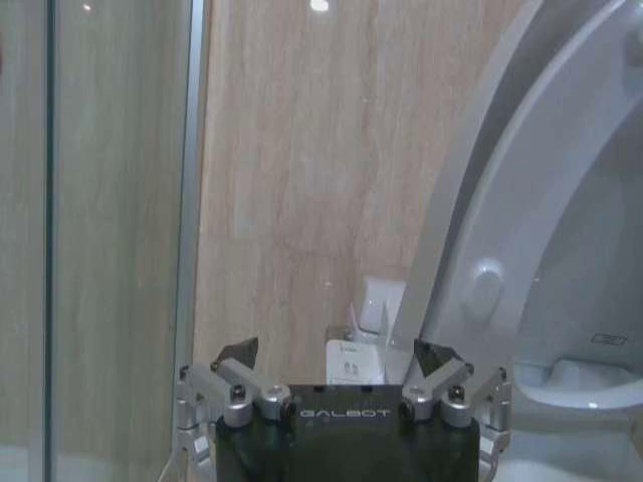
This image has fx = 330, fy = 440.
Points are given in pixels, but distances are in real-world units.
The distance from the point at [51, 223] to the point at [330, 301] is fifty-four centimetres.
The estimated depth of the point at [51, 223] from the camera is thirty-nine centimetres.
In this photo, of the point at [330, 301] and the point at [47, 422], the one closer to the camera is the point at [47, 422].
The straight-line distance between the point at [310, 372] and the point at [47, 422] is fifty-one centimetres.
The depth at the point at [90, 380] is fifty centimetres.
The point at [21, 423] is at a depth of thirty-eight centimetres.
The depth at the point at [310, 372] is eighty centimetres.
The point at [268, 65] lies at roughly seventy-four centimetres from the camera.
